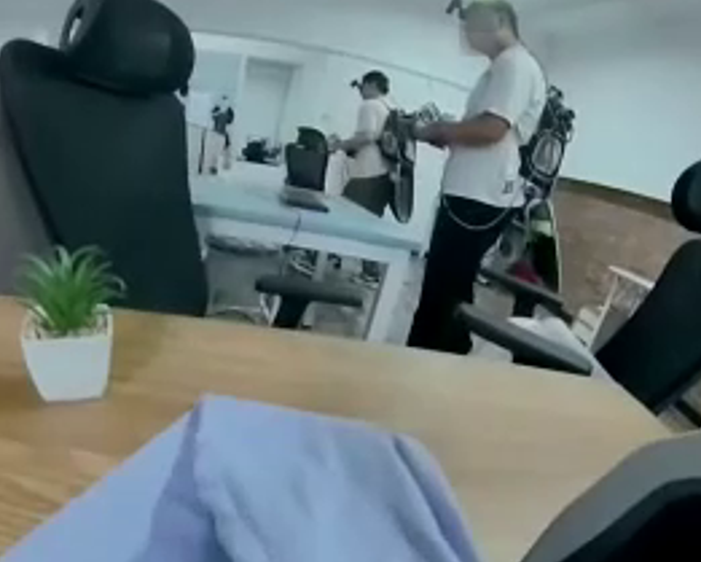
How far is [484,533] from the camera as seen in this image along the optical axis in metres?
0.192

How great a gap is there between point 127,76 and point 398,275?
33.11 inches

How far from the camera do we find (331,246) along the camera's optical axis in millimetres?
1124

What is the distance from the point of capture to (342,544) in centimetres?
14.7

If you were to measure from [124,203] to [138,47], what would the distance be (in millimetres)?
229

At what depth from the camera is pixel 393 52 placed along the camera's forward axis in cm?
465.2

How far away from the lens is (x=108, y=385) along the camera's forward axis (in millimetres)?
225

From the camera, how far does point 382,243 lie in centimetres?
115.0

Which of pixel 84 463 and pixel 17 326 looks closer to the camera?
pixel 84 463

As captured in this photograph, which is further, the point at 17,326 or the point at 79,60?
the point at 79,60

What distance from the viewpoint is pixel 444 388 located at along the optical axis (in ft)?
1.120

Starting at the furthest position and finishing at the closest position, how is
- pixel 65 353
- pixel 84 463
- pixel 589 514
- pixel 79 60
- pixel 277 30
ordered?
pixel 277 30 → pixel 79 60 → pixel 65 353 → pixel 84 463 → pixel 589 514

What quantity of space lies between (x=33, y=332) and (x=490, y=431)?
318mm

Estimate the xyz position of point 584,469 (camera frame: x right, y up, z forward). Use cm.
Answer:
(18.3, -13.1, 27.8)

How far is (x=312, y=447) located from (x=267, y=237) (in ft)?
3.043

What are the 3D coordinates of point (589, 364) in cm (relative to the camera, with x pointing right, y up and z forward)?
(38.2, -11.4, 61.9)

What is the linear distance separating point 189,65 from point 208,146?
2098 millimetres

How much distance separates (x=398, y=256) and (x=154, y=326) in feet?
2.969

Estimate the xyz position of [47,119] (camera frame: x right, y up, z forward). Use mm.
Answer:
(-310, 194, 363)

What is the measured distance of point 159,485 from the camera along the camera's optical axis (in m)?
0.158

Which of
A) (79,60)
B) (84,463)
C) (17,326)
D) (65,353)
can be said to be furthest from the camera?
(79,60)

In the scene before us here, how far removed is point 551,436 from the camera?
0.312m

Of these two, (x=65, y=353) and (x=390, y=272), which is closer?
(x=65, y=353)
